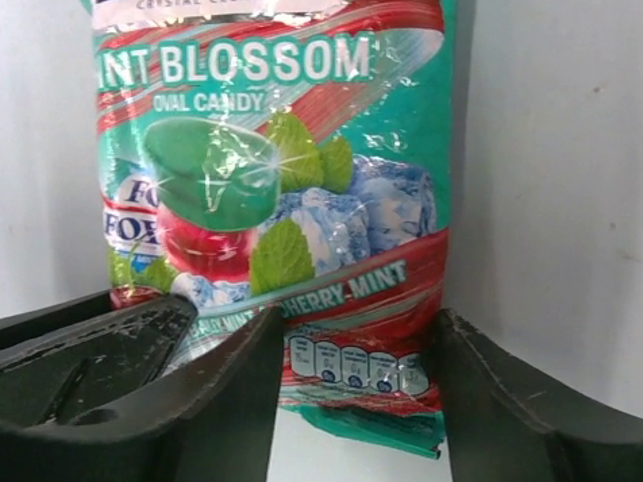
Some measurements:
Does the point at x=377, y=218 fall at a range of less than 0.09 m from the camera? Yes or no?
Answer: no
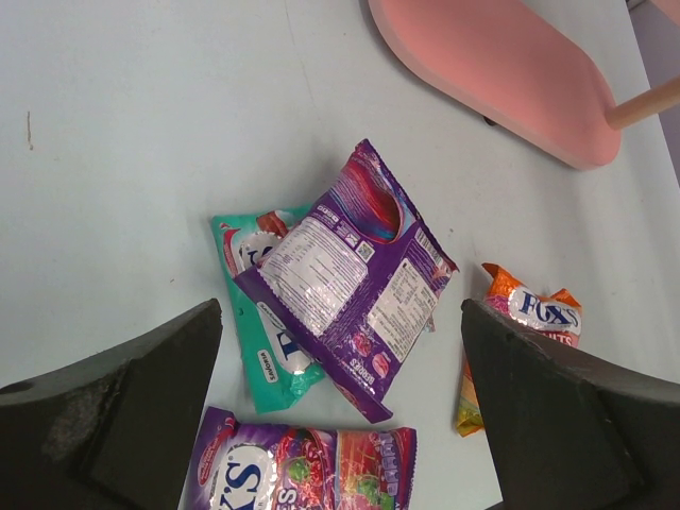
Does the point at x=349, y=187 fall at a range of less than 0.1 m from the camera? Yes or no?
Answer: no
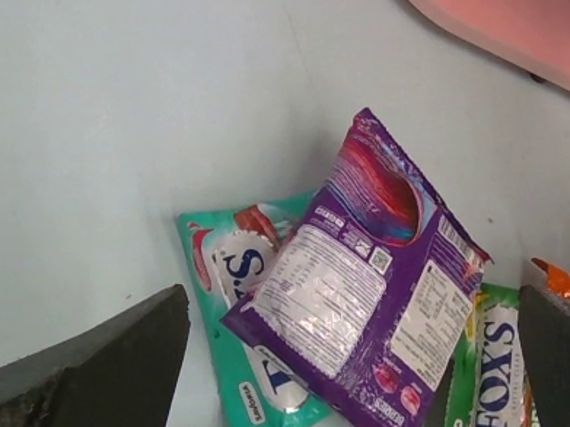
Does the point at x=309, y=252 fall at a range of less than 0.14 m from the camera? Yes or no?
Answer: no
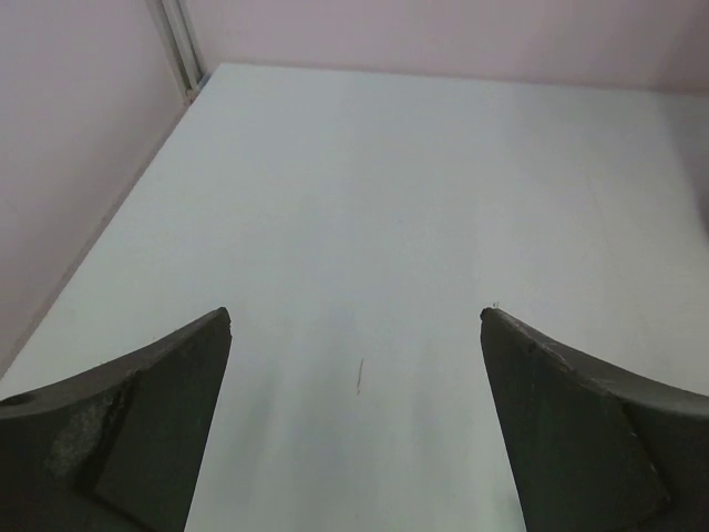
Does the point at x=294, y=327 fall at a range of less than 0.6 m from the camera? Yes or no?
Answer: yes
